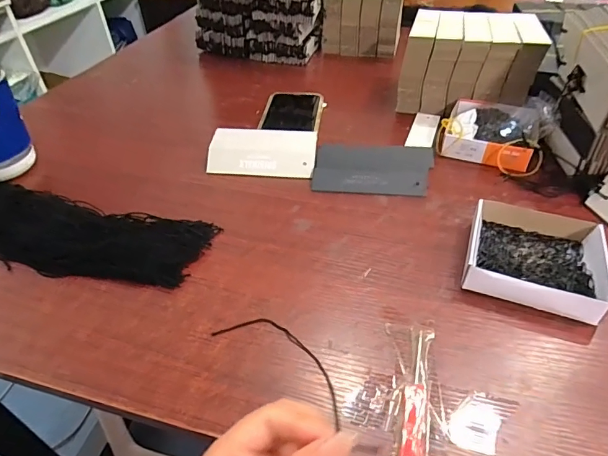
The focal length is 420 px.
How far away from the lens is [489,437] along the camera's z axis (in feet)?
0.88

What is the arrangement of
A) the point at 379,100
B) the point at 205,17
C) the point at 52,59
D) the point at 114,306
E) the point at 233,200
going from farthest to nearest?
the point at 52,59, the point at 205,17, the point at 379,100, the point at 233,200, the point at 114,306

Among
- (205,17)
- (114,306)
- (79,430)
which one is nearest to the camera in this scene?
(114,306)

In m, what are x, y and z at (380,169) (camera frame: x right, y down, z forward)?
(0.088, -0.068, 0.487)

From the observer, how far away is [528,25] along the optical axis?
55.7cm

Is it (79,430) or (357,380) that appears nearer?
(357,380)

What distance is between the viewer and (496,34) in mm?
529

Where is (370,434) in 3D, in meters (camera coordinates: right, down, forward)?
(0.042, 0.131, 0.267)

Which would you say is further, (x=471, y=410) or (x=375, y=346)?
(x=375, y=346)

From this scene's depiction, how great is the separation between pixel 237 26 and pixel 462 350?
2.195ft

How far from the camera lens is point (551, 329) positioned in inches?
12.83

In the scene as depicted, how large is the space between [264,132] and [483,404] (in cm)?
36.4

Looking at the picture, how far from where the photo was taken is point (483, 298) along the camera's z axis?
0.35m

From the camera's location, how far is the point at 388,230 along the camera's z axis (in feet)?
1.37

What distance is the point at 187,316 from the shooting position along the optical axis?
340mm

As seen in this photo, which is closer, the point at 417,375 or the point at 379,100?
the point at 417,375

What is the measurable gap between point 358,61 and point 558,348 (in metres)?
0.62

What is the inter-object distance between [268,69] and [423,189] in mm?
455

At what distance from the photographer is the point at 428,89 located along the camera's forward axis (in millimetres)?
578

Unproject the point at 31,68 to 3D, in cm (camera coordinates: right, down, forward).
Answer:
(-92.9, -54.5, 141.8)

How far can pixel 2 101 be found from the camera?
438 mm

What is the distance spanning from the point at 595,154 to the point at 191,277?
0.43m

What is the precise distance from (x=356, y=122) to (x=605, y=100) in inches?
11.47
